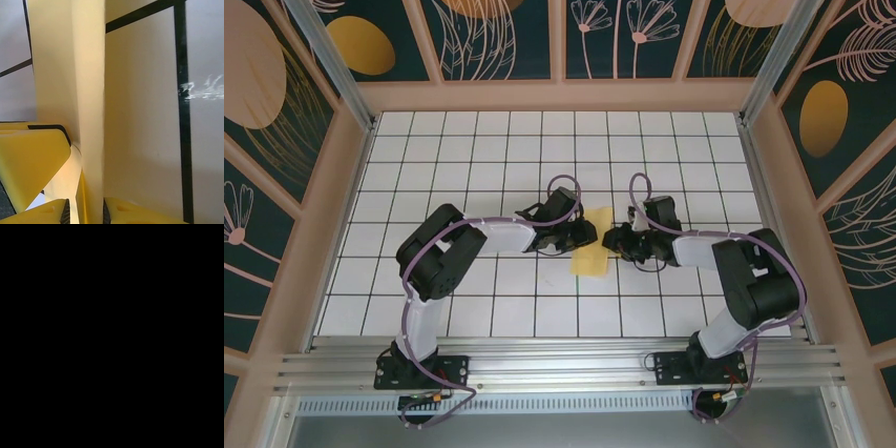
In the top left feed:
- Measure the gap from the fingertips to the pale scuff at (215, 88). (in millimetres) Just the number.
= 68
